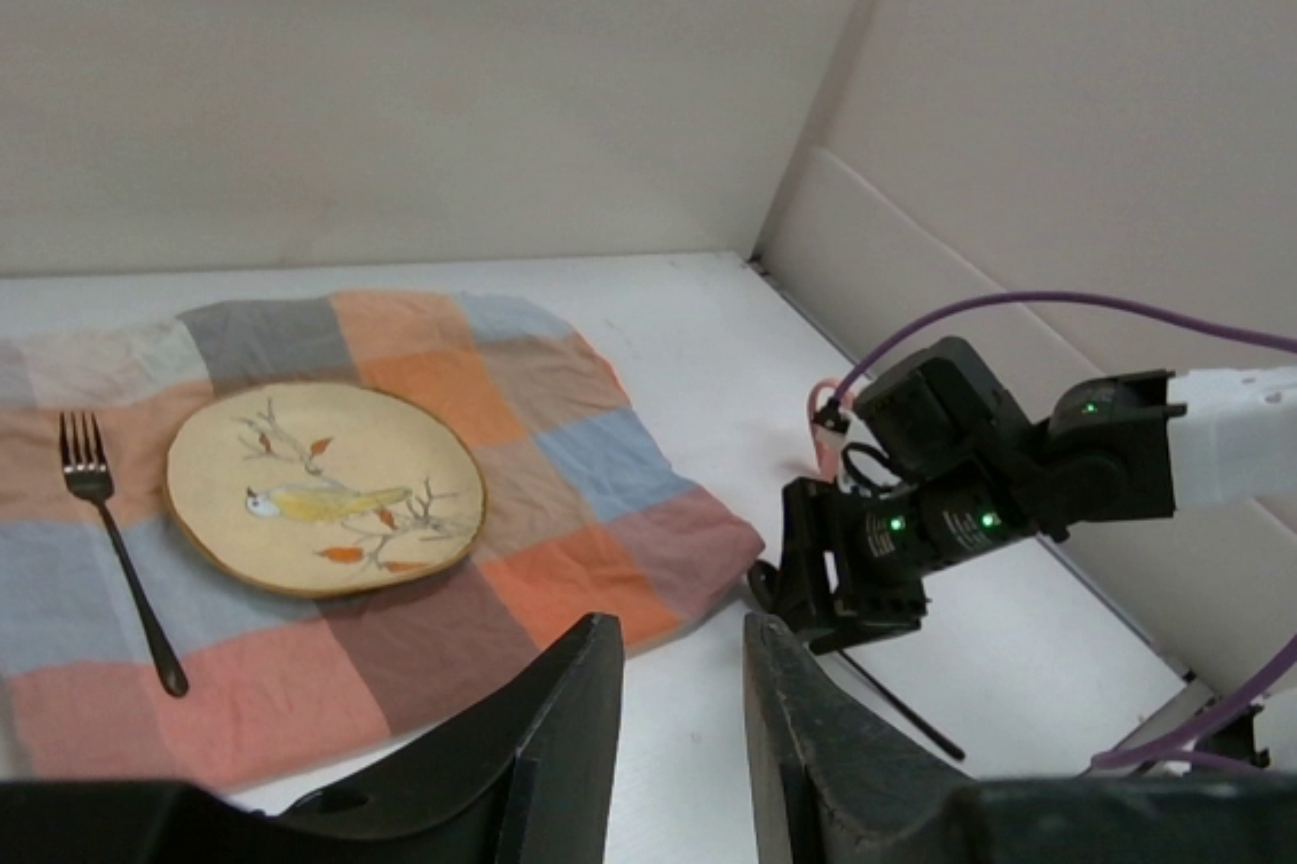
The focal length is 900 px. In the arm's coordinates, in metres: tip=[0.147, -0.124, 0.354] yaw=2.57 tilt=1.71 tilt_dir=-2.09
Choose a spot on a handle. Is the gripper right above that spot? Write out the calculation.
Handle: pixel (173, 679)
Where the gripper would land: below the image
Gap right in the image ≈ -0.174 m
Gap up in the image ≈ 0.193 m
Image right, in the arm's axes = (cos(yaw), sin(yaw)) = (cos(2.57), sin(2.57)) = (-0.841, 0.541)
Image up, in the arm's axes = (-sin(yaw), cos(yaw)) = (-0.541, -0.841)
Move = gap right × image right + gap up × image up = -0.174 × (-0.841, 0.541) + 0.193 × (-0.541, -0.841) = (0.042, -0.256) m
New position = tip + move = (0.147, -0.124) + (0.042, -0.256) = (0.189, -0.380) m
Distance to move = √(0.042² + (-0.256)²) = 0.259 m
Lined up (within 0.02 m)? 0.259 ≥ 0.02, so no
